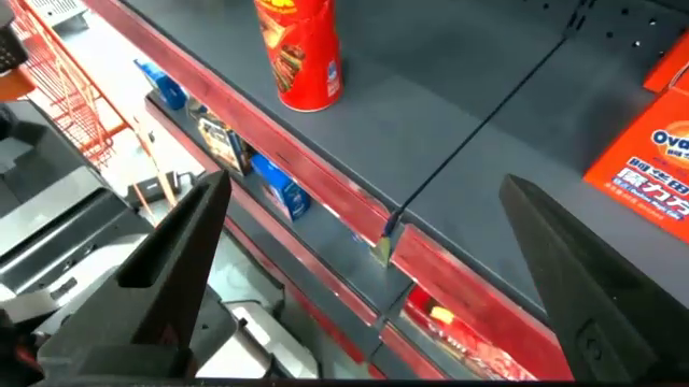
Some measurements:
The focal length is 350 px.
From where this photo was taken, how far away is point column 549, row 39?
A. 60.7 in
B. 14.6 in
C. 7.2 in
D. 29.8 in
B

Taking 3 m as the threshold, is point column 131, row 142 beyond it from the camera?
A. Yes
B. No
B

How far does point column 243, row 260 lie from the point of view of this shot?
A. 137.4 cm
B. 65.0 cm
A

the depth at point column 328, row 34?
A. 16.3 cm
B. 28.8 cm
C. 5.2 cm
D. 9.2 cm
B

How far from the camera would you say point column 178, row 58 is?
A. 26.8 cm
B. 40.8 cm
B

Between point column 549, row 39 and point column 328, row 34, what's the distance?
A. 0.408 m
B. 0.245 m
B

